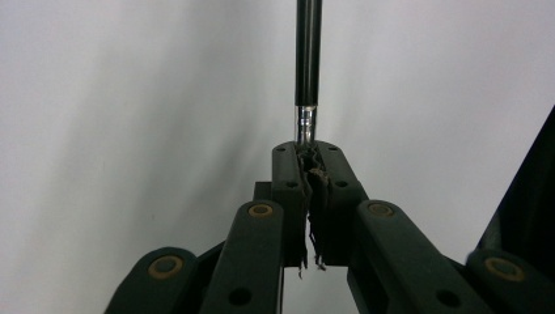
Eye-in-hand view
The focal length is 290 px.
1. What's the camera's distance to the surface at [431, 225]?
About 16.5 cm from the camera.
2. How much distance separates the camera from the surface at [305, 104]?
Approximately 8.0 cm.
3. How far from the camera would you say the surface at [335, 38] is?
That's 15.0 cm.
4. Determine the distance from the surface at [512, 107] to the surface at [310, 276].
Somewhere around 14.9 cm.
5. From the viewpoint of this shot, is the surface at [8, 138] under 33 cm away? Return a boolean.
true
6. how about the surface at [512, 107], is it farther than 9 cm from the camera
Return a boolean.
true
